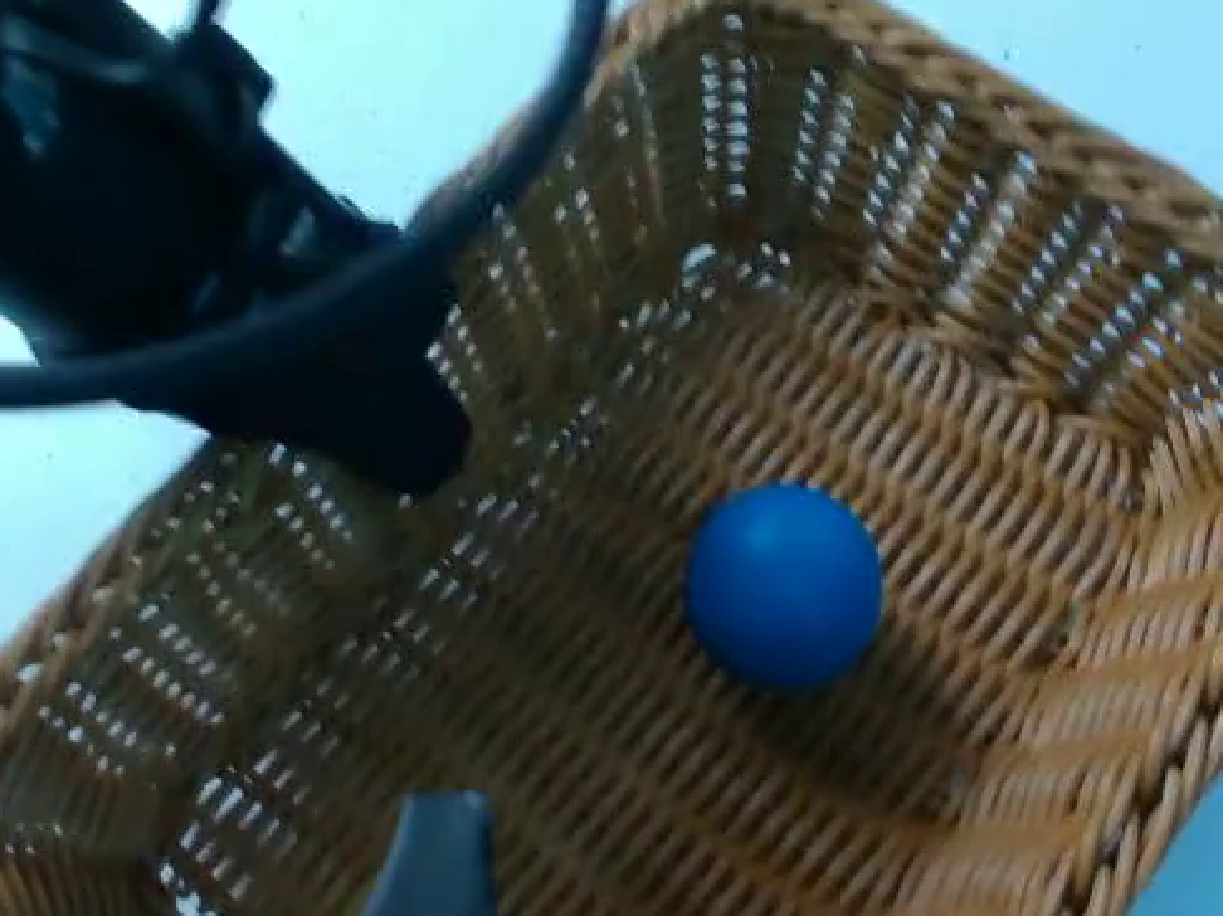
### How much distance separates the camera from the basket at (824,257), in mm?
401

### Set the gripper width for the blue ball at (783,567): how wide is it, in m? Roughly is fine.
0.04

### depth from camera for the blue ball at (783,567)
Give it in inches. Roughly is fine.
13

